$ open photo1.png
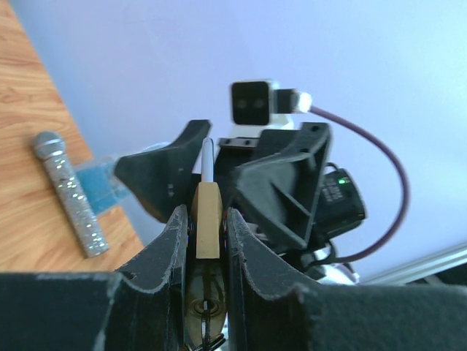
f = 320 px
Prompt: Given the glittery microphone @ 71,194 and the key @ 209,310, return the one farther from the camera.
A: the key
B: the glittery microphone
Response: B: the glittery microphone

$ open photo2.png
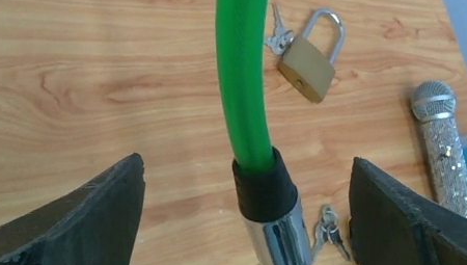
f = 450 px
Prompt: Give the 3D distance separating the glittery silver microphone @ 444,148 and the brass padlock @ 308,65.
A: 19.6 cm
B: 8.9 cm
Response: A: 19.6 cm

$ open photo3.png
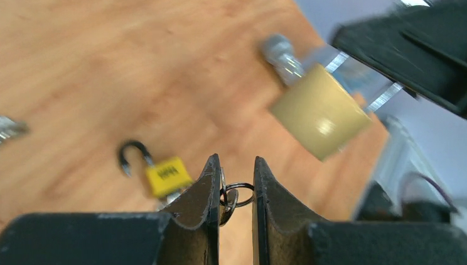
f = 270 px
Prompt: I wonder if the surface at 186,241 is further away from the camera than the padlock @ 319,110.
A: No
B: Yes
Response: A: No

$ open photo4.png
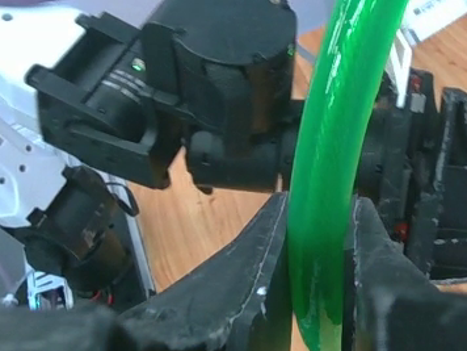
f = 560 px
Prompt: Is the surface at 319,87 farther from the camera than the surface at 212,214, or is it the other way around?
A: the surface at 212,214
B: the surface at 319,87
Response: A: the surface at 212,214

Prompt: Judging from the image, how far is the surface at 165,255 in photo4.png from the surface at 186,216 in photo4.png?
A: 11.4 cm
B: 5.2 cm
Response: B: 5.2 cm

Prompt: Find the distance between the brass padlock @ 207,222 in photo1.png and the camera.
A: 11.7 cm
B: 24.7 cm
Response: A: 11.7 cm

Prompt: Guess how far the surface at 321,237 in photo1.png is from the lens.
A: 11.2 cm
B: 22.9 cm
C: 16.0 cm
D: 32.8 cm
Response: D: 32.8 cm

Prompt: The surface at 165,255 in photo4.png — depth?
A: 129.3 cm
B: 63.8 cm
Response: B: 63.8 cm

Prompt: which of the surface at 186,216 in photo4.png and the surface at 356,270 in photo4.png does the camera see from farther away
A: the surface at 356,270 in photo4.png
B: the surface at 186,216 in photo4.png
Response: B: the surface at 186,216 in photo4.png

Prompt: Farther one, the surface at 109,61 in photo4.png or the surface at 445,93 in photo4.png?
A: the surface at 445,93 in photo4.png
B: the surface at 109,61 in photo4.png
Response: B: the surface at 109,61 in photo4.png

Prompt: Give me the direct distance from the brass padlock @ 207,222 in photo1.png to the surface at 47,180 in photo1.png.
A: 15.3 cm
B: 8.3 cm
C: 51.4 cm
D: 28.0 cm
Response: C: 51.4 cm

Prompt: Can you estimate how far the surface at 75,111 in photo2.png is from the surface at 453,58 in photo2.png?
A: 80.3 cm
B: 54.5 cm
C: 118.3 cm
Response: B: 54.5 cm

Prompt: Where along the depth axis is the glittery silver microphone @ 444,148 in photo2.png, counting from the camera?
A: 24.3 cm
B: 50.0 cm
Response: B: 50.0 cm

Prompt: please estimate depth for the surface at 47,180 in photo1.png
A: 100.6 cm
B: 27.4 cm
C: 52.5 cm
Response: C: 52.5 cm

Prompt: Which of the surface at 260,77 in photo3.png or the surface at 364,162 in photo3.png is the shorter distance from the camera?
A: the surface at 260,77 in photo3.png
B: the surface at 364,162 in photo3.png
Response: A: the surface at 260,77 in photo3.png

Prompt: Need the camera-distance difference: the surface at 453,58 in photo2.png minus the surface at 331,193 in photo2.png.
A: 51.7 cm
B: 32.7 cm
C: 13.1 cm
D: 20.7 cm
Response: D: 20.7 cm

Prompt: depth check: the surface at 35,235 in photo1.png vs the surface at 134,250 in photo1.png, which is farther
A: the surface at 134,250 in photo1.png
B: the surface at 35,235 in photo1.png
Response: A: the surface at 134,250 in photo1.png

